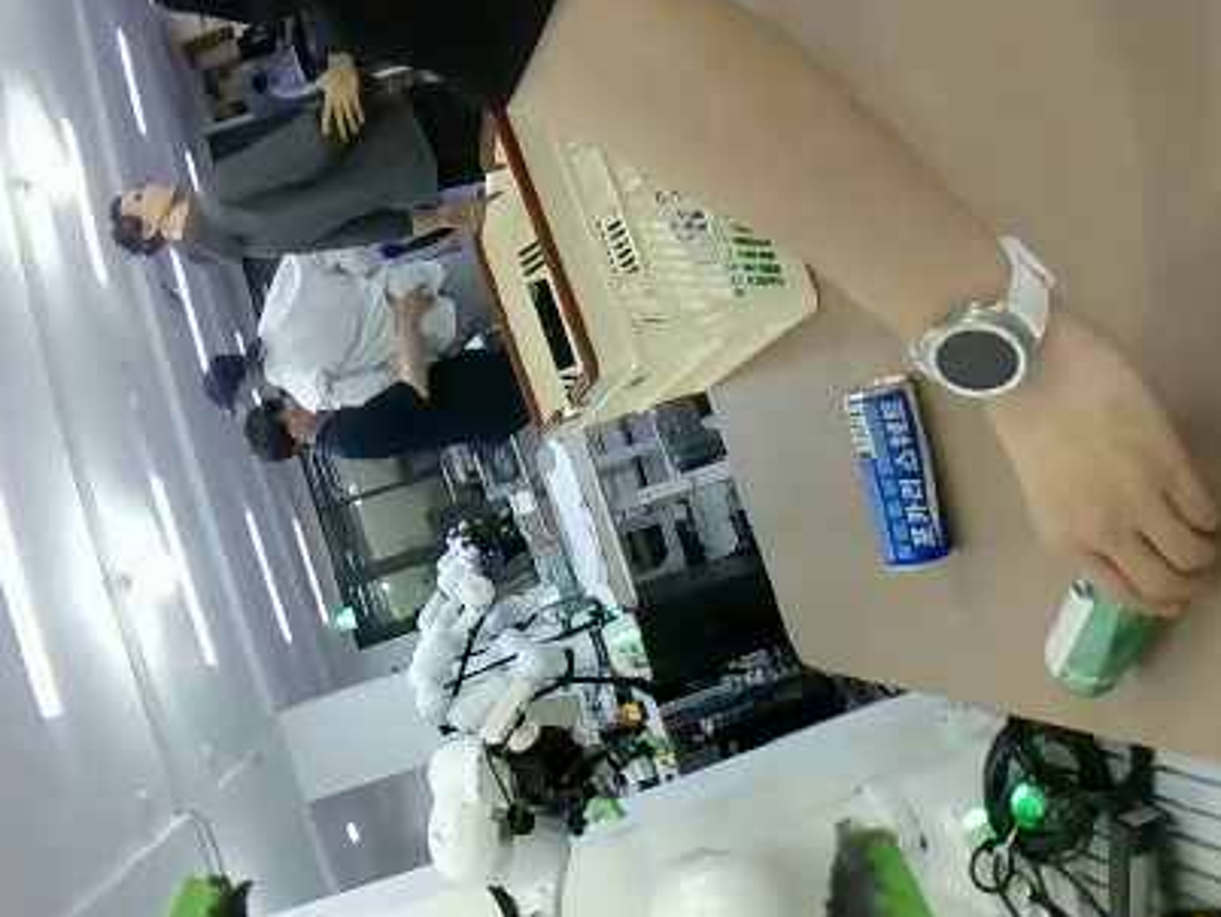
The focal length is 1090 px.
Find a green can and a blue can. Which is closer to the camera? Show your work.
Green can: at (1094, 645), depth: about 56.5 cm
Blue can: at (885, 426), depth: about 75.4 cm
Compare the depths: 56.5 < 75.4
Closer: green can
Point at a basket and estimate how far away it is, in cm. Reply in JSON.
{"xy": [636, 296], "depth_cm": 84.6}
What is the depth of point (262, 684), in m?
5.71
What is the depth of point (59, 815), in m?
2.93
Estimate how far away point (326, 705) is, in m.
5.71
